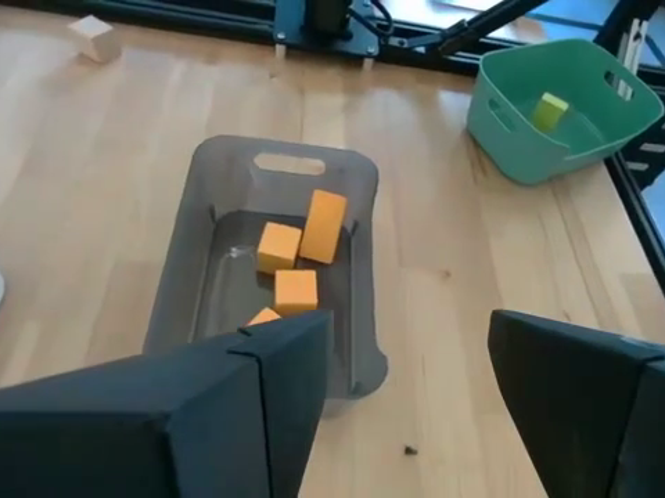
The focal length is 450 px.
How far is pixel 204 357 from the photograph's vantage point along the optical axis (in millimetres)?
65

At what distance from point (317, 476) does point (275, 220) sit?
0.22m

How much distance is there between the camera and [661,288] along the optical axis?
0.45 m

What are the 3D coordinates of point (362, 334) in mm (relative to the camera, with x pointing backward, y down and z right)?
(-356, 68, 24)

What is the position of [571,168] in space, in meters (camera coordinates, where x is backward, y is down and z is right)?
(-0.491, -0.093, 0.274)

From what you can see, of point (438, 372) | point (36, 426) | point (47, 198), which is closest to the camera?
point (36, 426)

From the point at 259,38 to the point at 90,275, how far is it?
0.36 metres

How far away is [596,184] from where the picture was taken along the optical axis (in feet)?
1.71

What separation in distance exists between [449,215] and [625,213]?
0.744 ft

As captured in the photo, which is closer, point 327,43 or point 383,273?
point 383,273

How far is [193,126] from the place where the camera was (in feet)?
1.58

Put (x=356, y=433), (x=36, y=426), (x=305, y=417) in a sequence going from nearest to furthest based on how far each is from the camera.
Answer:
1. (x=36, y=426)
2. (x=305, y=417)
3. (x=356, y=433)

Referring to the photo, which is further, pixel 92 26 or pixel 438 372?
pixel 92 26

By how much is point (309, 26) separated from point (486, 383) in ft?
1.52

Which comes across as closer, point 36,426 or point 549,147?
point 36,426

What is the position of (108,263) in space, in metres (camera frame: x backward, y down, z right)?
(-0.380, 0.012, -0.180)

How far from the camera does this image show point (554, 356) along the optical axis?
0.07 meters

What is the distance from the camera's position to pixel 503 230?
45.9 centimetres

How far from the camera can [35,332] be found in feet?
1.11

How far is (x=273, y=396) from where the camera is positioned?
0.07 m

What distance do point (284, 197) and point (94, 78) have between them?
0.879 feet

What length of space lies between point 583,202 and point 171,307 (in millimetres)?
457

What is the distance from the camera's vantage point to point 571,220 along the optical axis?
48.2 cm
